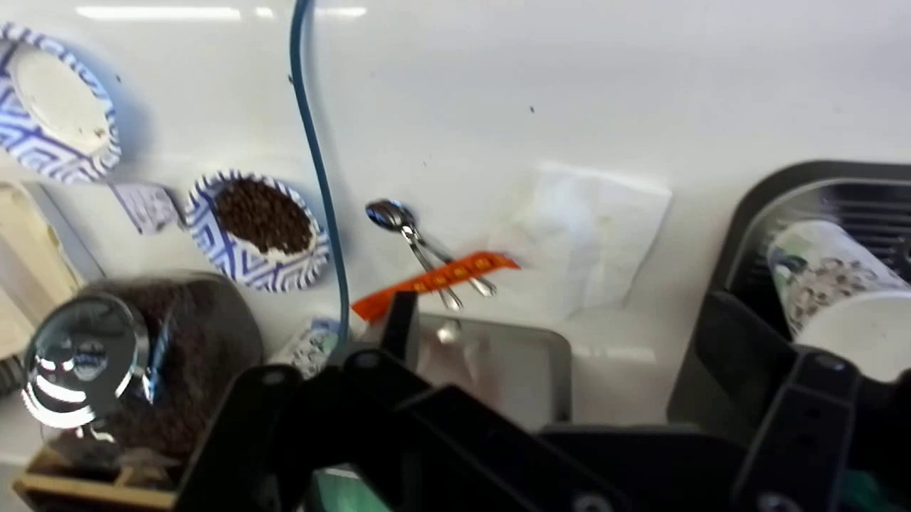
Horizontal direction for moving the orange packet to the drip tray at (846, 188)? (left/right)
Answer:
right
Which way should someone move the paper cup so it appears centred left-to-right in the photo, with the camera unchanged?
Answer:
left
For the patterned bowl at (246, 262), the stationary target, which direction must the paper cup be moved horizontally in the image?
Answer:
left
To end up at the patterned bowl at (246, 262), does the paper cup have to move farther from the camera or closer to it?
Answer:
farther
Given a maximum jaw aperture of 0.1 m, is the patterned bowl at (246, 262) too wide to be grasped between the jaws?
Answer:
yes
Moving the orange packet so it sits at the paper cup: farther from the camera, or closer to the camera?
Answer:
closer
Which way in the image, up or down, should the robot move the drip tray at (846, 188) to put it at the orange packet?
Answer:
down
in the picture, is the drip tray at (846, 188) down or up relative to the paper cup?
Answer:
up
